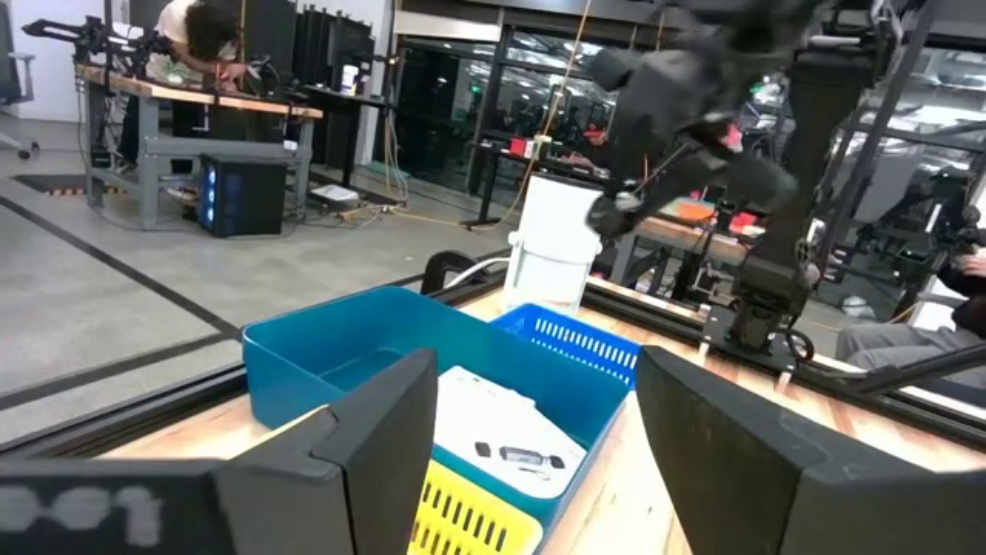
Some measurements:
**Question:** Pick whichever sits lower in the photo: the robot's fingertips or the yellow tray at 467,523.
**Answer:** the yellow tray at 467,523

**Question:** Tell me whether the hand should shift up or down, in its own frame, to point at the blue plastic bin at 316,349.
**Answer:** down

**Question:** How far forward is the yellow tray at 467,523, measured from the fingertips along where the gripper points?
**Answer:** around 4.5 inches

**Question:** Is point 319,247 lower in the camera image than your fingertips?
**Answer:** no

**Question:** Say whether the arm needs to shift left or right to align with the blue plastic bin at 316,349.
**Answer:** left

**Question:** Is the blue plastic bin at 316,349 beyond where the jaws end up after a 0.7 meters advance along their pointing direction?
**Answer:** no

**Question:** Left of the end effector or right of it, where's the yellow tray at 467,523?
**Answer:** left

